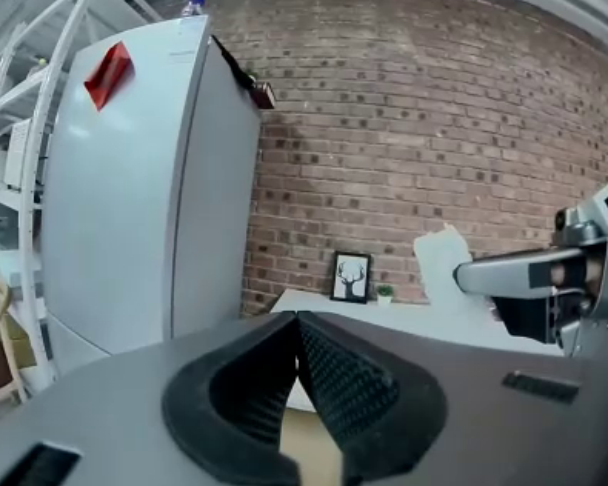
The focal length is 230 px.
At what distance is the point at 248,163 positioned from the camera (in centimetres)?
83.7

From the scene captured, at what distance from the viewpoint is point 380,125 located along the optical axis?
897 millimetres

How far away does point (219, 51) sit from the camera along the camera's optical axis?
45.9 cm

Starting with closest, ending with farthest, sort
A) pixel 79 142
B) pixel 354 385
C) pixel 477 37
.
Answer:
pixel 354 385, pixel 79 142, pixel 477 37

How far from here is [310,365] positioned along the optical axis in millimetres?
105

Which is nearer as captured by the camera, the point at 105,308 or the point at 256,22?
the point at 105,308

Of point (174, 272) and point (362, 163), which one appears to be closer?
point (174, 272)

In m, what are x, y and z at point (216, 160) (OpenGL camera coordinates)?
(-0.243, 0.223, -0.588)

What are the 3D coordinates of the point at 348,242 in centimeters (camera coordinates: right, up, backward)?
(18.8, 0.1, -98.1)

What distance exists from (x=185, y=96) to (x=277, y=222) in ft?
2.211

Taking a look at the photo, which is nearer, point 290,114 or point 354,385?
point 354,385

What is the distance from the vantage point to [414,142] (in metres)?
0.891

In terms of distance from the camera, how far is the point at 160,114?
383mm

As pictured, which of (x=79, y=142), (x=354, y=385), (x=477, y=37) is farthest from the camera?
(x=477, y=37)

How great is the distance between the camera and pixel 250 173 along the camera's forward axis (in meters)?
0.874

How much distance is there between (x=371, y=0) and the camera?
2.618 ft

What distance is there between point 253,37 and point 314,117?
58.6 cm

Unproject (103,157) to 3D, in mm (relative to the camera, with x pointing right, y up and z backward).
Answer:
(-461, 180, -408)

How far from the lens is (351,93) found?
2.921 ft

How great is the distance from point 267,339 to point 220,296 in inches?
29.30

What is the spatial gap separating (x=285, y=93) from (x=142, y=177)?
0.802 m

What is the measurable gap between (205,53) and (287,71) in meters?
0.654

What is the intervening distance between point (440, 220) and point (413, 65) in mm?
728
